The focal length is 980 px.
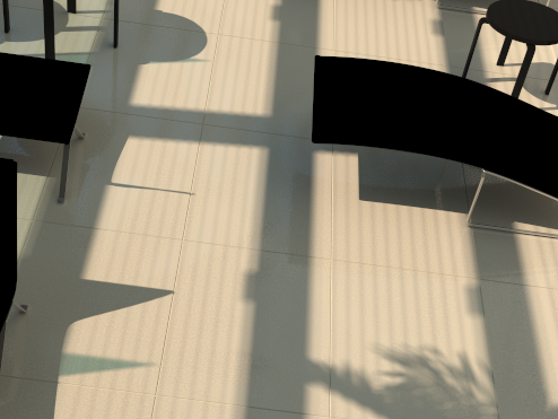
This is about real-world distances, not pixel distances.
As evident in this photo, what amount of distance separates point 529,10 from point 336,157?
1799mm

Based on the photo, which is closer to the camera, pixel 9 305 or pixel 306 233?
pixel 9 305

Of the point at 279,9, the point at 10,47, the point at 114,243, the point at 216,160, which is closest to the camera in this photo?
the point at 114,243

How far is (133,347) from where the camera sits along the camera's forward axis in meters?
4.72

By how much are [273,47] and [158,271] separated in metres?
2.51

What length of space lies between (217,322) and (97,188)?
1229 millimetres

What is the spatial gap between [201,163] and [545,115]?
7.13ft

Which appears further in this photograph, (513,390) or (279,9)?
(279,9)

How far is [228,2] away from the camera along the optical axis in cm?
757

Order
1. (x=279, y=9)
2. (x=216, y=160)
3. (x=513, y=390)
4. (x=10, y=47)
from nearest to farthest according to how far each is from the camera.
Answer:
(x=513, y=390), (x=216, y=160), (x=10, y=47), (x=279, y=9)

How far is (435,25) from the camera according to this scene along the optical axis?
773cm

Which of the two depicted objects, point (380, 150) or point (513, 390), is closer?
point (513, 390)

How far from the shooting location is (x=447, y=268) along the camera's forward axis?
551 centimetres

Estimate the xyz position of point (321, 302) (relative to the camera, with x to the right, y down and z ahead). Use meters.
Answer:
(0.22, 0.49, 5.16)

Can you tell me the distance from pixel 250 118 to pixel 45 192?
1495mm

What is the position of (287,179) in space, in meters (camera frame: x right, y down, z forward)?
(0.05, -0.17, 5.96)

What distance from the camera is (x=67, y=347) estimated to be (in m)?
4.66

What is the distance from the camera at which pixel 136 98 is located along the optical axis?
253 inches

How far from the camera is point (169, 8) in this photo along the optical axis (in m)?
7.39

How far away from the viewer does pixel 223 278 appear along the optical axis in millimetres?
5198

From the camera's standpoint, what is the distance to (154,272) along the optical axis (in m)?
5.16

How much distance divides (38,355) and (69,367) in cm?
16

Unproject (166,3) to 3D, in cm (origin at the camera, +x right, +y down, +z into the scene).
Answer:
(-82, -147, 744)
